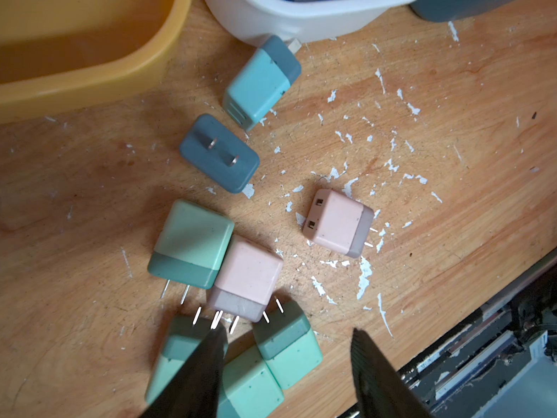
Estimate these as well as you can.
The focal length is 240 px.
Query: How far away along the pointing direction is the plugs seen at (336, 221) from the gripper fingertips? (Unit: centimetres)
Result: 9.6
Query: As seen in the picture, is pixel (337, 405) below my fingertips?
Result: yes
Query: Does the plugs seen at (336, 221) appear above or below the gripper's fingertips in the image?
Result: above
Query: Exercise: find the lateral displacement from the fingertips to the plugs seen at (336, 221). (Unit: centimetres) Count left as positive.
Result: -4.0
